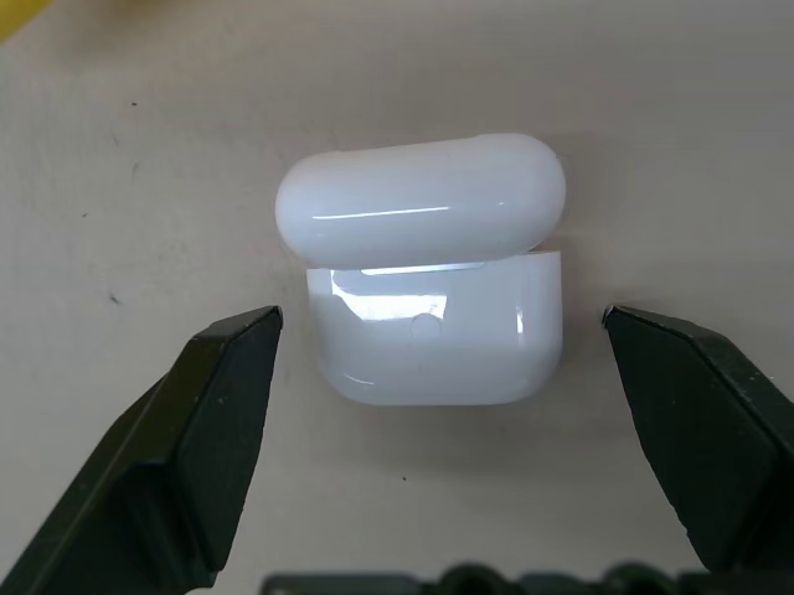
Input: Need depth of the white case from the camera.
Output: 9.1 cm
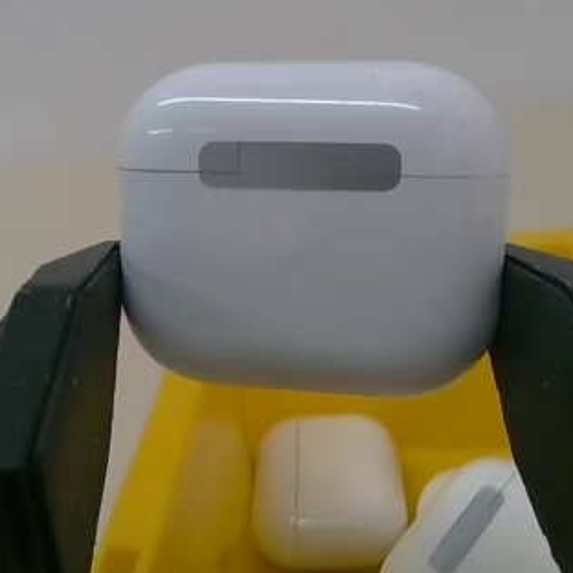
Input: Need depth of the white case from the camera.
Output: 8.8 cm
